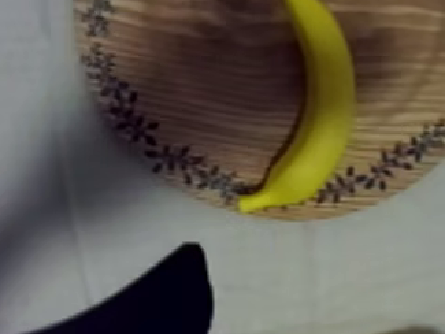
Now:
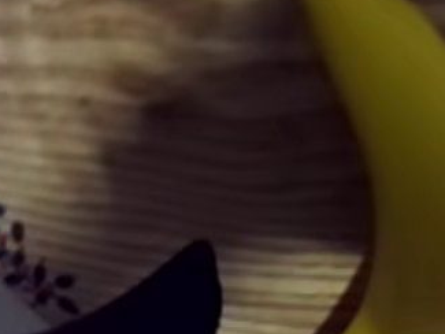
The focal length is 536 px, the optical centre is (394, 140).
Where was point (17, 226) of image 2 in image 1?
[133, 94]
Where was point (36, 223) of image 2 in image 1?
[144, 92]
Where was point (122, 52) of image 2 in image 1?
[203, 15]
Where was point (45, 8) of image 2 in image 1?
out of view
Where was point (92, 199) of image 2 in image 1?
[178, 81]
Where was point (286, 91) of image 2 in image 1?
[269, 35]
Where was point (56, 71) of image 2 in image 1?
[171, 21]
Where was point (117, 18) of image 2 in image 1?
[203, 1]
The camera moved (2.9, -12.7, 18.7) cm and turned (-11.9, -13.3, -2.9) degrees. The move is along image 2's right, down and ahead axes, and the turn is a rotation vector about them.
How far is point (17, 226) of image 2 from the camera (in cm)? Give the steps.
Match in image 1: (133, 94)
Lens distortion: too large to triangulate
Depth ≈ 13.3 cm
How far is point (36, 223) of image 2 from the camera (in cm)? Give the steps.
Match in image 1: (144, 92)
Lens distortion: too large to triangulate
Depth ≈ 13.5 cm
